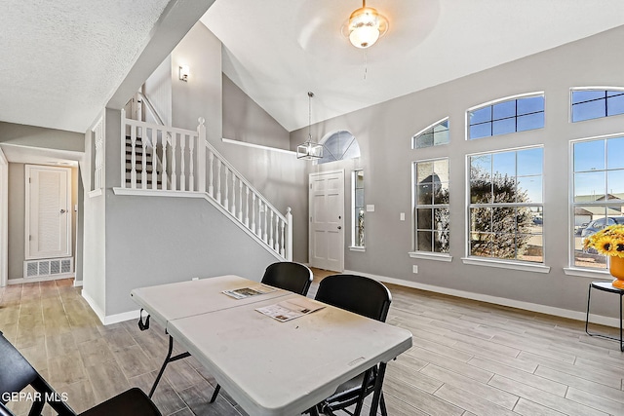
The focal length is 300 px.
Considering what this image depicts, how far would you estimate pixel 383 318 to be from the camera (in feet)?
5.28

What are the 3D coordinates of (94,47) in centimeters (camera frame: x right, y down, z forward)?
(-167, -123, 232)

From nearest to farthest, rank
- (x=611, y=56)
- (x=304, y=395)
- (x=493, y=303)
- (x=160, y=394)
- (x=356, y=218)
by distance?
(x=304, y=395)
(x=160, y=394)
(x=611, y=56)
(x=493, y=303)
(x=356, y=218)

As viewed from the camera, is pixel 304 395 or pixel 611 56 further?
pixel 611 56

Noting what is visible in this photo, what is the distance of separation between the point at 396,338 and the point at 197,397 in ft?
5.27

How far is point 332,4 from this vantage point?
3969 mm

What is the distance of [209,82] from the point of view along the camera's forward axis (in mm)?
5629

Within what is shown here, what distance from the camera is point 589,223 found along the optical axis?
11.7 ft

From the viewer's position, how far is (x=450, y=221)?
4641 millimetres

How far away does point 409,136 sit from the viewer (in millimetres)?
5066

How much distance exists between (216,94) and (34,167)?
3.55 metres

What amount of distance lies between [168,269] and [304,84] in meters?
4.04

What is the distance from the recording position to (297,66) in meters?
5.38

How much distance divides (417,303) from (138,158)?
4576 millimetres

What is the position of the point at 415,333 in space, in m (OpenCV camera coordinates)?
(1.08, 1.31, 3.16)

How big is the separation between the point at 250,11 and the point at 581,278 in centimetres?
566

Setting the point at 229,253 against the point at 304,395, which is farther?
the point at 229,253

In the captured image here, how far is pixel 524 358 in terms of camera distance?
104 inches

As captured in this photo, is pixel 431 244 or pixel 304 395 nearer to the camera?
pixel 304 395

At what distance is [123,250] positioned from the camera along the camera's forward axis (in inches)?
138

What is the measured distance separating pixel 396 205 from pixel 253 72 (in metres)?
3.83

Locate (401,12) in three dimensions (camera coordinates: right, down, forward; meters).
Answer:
(1.12, -2.45, 3.79)

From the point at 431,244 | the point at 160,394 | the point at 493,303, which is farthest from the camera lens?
the point at 431,244
